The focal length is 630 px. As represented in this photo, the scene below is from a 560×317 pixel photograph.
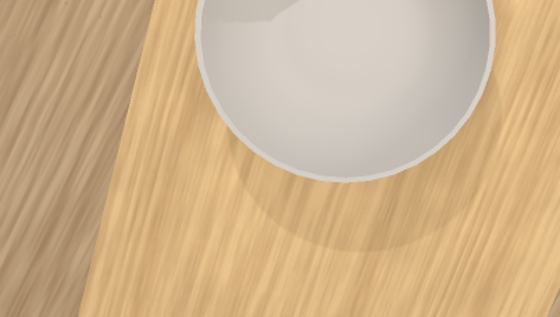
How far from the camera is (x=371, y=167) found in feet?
1.156

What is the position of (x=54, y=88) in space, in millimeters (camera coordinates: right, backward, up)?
(-125, -382, 40)

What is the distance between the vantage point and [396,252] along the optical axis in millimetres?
406

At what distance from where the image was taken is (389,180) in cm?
38.9

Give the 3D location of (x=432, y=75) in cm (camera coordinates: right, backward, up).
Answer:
(8.8, -35.3, 4.7)

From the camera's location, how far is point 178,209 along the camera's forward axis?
401mm

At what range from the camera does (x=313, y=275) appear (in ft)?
1.356

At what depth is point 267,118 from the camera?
35.8cm

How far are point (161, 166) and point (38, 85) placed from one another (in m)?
0.081

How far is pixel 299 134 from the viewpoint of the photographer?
0.363 metres

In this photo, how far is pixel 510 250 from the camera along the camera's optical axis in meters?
0.402
